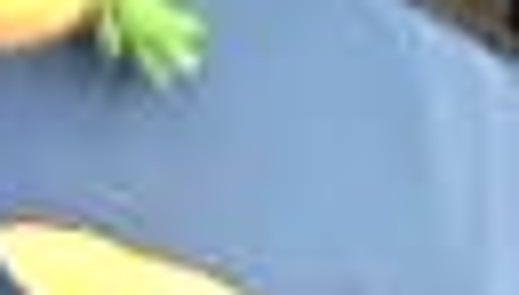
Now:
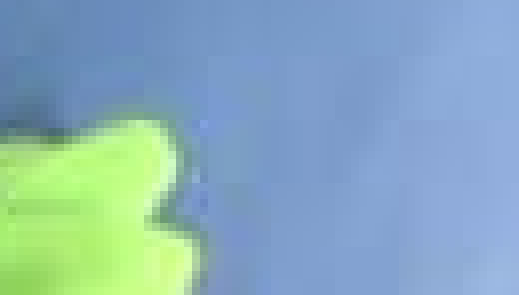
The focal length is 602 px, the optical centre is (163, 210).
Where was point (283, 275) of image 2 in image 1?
[221, 125]
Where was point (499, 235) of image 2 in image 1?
[315, 141]
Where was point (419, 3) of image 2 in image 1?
[274, 48]
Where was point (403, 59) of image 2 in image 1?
[267, 66]
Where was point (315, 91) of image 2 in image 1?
[233, 71]
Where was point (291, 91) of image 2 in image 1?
[225, 69]
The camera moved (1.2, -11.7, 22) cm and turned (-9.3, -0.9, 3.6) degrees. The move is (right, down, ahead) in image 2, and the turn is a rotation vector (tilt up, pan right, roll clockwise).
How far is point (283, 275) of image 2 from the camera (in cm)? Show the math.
Same point in image 1: (221, 125)
Lens distortion: small
Without the rotation = (221, 125) rotated by (9.3, 0.9, -3.6) degrees = (224, 18)
Shift in y = 18 - 275 = -257 px
Pixels from centre = 18 - 210 = -192 px
Depth = (focal length × move down - pixels from centre × move ahead) / shift = (602 × (-11.7) - (-192) × 22) / (-257) = (-7043.4 - (-4224)) / (-257) = -2819.4 / (-257) = 11.0 cm
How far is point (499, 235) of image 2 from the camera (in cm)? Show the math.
Same point in image 1: (315, 141)
Lens distortion: too large to triangulate
Estimated depth ≈ 14.2 cm
